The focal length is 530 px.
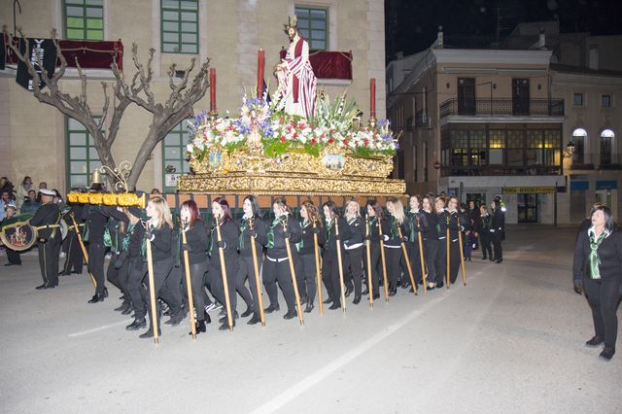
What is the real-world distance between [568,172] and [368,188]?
29.7 metres

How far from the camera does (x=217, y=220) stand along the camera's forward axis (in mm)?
7844

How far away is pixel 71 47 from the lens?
17.2 metres

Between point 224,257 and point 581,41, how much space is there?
4345 cm

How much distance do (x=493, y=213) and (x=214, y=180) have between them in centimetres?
971

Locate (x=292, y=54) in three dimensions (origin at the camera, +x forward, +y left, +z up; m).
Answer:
(11.10, 0.40, 3.17)

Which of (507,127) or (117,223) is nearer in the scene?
(117,223)

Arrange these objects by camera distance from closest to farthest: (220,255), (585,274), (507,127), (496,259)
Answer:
(585,274) < (220,255) < (496,259) < (507,127)

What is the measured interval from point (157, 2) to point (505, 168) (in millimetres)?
24954

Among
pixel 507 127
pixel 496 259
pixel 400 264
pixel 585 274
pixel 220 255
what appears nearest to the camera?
pixel 585 274

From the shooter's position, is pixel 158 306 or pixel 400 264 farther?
pixel 400 264

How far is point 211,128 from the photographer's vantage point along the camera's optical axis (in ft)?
32.0

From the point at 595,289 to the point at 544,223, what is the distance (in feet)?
105

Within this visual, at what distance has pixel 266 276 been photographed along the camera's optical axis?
28.1 ft

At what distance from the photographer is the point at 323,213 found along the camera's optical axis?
9734mm

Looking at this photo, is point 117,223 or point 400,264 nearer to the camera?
point 117,223

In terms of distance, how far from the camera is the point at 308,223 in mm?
8953

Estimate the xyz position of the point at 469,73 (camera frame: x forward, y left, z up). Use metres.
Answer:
(35.03, -10.47, 8.80)

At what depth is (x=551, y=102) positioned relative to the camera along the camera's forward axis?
3550cm

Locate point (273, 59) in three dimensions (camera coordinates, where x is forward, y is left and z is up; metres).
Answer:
(18.81, 1.32, 5.21)

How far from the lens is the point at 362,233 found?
9.67 m

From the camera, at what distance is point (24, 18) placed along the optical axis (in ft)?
57.0

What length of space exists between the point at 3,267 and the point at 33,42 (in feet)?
24.4
